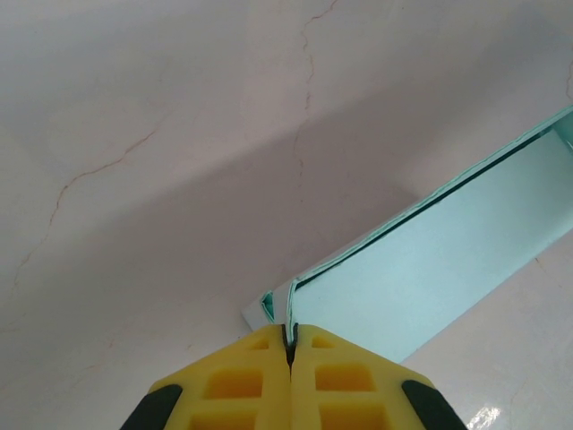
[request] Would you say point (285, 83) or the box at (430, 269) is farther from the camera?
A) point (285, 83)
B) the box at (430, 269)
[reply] A
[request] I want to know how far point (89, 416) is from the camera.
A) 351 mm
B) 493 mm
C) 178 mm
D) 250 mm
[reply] C
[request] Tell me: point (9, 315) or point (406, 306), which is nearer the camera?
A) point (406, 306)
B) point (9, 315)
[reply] A
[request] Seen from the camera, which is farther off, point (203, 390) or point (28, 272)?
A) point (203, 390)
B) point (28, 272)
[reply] B
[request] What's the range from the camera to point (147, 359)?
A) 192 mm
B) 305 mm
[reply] A
